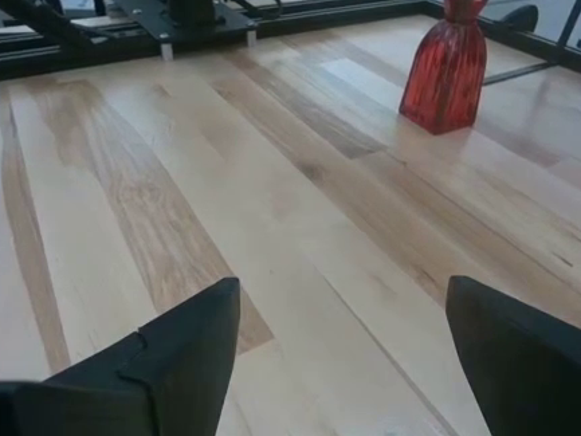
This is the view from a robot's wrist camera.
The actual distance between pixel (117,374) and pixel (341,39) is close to 57.6 centimeters.
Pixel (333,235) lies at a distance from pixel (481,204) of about 11.3 centimeters.
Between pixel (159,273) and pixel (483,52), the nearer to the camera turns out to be pixel (159,273).
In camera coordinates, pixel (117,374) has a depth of 6.1 centimeters.
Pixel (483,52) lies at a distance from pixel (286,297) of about 27.3 centimeters.
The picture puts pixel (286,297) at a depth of 23.8 centimeters.
